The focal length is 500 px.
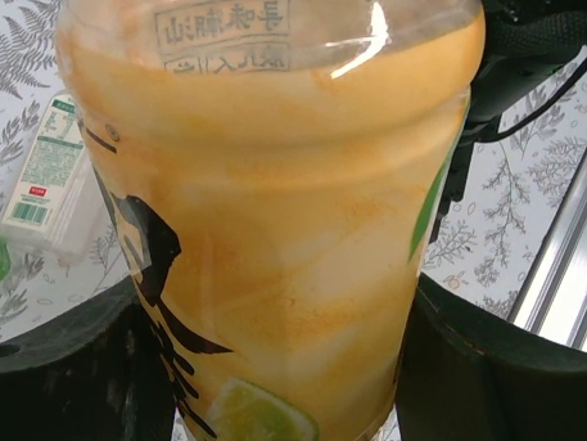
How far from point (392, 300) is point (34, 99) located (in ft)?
1.568

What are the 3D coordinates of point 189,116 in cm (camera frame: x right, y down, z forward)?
(-1.3, -1.3, 6.3)

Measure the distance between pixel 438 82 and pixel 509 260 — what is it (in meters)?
0.363

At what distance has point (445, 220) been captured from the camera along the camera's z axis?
409mm

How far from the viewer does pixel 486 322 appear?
0.093m

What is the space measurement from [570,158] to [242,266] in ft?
1.393

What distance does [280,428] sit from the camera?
0.096 metres

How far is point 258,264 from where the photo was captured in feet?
0.247

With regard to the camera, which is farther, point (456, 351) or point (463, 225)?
point (463, 225)

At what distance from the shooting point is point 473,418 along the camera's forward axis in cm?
7.8

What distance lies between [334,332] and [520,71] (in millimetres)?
163

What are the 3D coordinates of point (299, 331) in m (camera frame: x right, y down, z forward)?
(0.001, 0.018, 0.083)

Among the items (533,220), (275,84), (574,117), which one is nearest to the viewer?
(275,84)

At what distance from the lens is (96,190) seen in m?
0.413

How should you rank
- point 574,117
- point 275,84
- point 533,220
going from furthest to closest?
point 574,117, point 533,220, point 275,84

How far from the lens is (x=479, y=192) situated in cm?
41.6

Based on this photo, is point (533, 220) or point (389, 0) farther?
point (533, 220)

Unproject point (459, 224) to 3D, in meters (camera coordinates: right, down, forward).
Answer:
(0.133, 0.003, 0.407)

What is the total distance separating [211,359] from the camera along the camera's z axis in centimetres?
9.0

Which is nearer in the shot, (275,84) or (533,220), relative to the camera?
(275,84)

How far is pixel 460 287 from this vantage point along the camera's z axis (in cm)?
39.1

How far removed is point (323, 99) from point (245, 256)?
26mm

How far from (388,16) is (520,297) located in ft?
1.211
